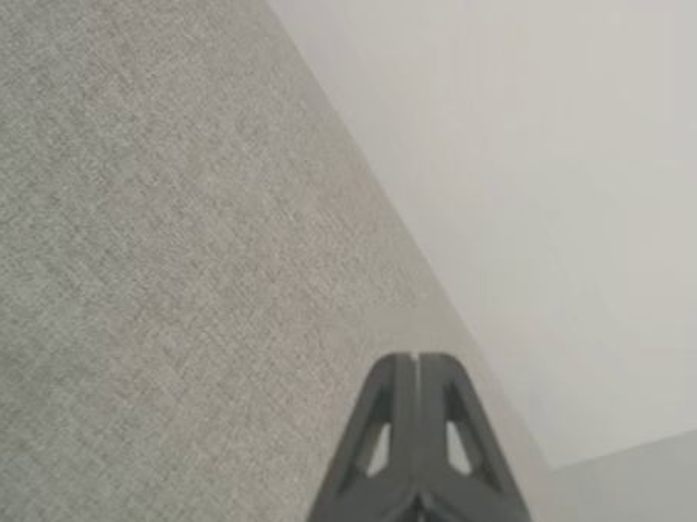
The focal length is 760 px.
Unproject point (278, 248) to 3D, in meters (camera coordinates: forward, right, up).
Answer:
(0.293, -0.026, 0.005)

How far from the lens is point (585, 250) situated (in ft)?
2.132

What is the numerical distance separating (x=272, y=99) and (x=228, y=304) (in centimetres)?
12.4

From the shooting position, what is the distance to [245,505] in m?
0.227

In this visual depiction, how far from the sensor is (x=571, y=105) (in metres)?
0.584

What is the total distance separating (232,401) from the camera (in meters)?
0.238

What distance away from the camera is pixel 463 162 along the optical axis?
2.077 ft

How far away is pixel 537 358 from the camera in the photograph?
72.7 centimetres

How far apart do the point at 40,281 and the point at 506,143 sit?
0.477 metres

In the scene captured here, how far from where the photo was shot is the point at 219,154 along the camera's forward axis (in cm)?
28.5

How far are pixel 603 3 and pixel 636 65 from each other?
55mm

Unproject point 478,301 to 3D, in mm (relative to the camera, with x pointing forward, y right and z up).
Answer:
(706, 124, -36)

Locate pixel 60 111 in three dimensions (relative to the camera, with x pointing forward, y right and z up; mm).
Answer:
(225, -82, 44)

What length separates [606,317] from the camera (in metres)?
0.683

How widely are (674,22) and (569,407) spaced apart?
1.292 ft

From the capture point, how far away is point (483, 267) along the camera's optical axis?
686mm
